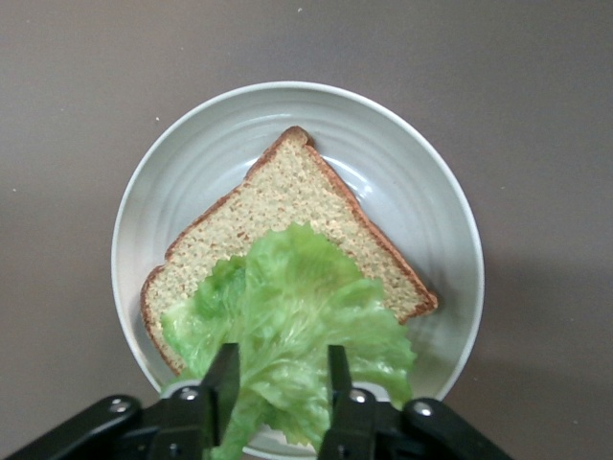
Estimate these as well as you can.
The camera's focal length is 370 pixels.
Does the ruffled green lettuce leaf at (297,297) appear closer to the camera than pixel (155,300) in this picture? Yes.
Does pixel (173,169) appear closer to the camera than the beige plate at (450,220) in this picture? No.
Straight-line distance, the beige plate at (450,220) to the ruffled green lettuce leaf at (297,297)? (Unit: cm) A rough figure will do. Around 8 centimeters, point to point.
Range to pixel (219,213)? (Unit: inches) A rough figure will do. Pixel (219,213) sits about 8 inches away.
